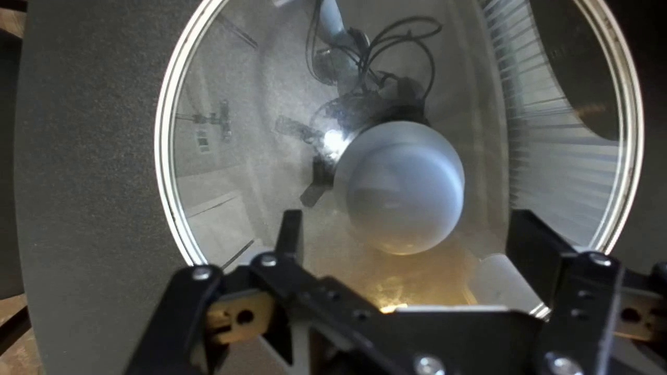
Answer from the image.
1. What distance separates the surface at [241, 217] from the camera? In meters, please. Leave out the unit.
0.249
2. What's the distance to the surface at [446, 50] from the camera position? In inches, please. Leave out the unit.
8.4
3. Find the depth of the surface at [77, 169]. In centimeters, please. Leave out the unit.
24.1
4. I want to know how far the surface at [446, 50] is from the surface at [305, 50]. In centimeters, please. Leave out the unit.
7.9
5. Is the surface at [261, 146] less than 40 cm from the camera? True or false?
true
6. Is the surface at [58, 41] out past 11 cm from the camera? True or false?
true
